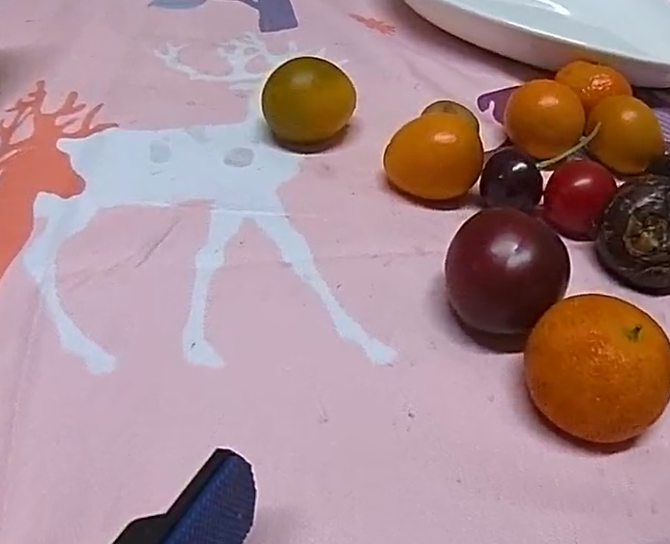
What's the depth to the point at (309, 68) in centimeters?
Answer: Close to 24.4 centimeters.
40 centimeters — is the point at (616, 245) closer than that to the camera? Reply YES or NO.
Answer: YES
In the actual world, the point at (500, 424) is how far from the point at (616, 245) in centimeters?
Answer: Approximately 8.2 centimeters.
